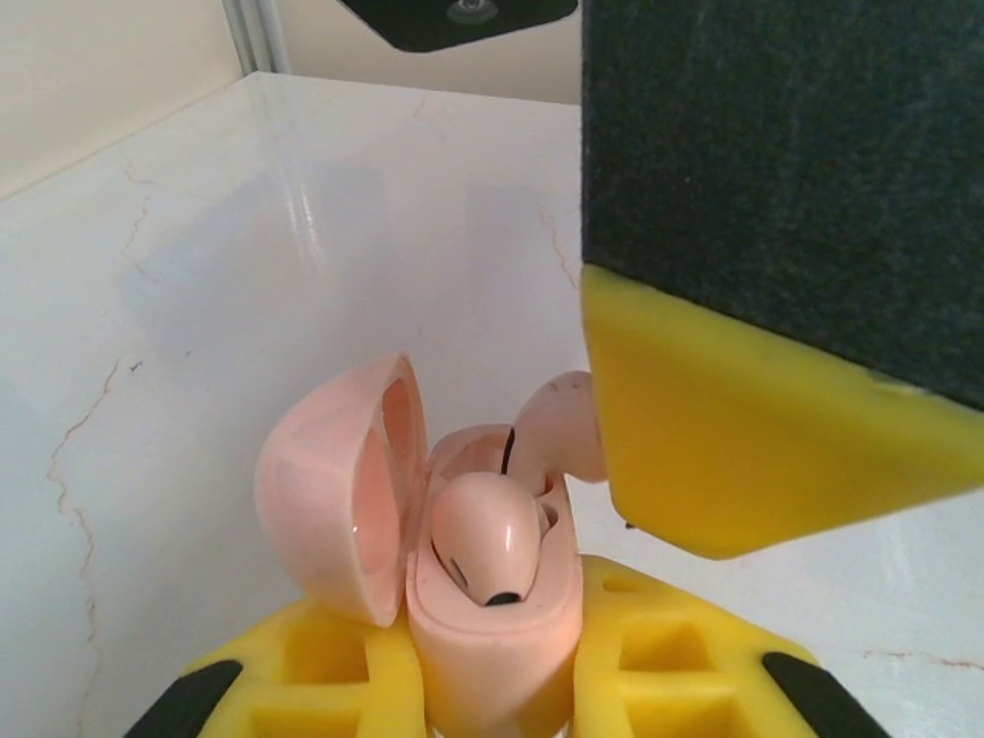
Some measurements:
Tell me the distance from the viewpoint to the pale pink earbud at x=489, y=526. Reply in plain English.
The distance between the lens and the pale pink earbud at x=489, y=526 is 6.9 centimeters.
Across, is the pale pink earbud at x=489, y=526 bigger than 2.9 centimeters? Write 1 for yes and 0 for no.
0
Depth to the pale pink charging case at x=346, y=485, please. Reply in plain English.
The range from the camera to the pale pink charging case at x=346, y=485 is 6.2 centimeters.
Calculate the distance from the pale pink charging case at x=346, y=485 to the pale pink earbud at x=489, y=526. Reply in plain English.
Measured point to point, the pale pink charging case at x=346, y=485 and the pale pink earbud at x=489, y=526 are 1.7 centimeters apart.
